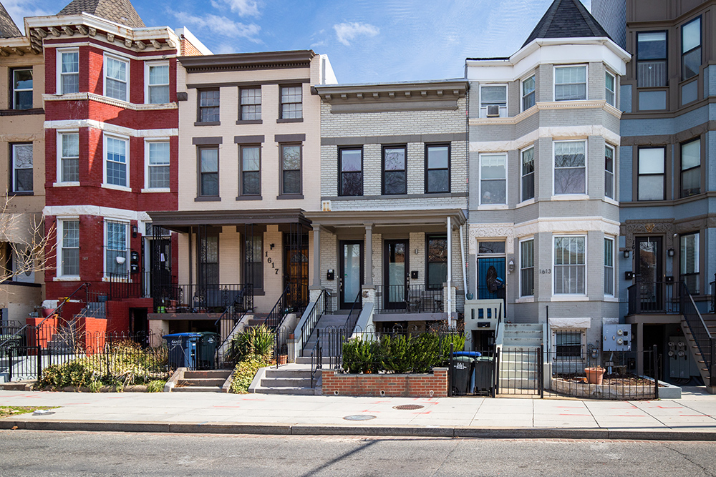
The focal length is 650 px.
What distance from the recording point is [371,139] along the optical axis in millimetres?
22000

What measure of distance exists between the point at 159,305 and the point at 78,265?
338 cm

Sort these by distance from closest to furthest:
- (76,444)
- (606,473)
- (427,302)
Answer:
(606,473), (76,444), (427,302)

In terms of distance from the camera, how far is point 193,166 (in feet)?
74.1

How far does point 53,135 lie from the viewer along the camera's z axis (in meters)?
22.0

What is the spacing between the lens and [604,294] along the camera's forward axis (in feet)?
64.5

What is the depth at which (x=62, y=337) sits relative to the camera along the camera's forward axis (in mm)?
18625

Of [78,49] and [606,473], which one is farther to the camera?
[78,49]

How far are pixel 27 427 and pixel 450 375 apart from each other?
824 cm

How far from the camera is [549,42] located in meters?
20.1

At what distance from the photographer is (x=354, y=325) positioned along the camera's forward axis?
17734 mm

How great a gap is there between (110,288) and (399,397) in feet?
39.6

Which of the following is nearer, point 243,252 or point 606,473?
point 606,473

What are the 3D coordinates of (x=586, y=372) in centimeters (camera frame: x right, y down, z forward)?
(538, 317, 1544)

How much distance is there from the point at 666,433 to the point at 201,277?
52.9 feet

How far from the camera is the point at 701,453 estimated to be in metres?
8.86

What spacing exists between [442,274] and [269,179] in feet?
21.9

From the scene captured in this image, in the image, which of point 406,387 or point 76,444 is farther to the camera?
point 406,387

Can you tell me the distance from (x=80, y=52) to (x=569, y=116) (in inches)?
633

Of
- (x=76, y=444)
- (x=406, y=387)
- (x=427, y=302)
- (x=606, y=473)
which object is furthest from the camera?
(x=427, y=302)

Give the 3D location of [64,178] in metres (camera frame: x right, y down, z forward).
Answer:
(-9.89, -2.03, 22.08)

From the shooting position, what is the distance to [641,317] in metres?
18.8

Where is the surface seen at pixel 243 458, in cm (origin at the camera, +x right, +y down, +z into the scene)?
(-156, 300, 890)
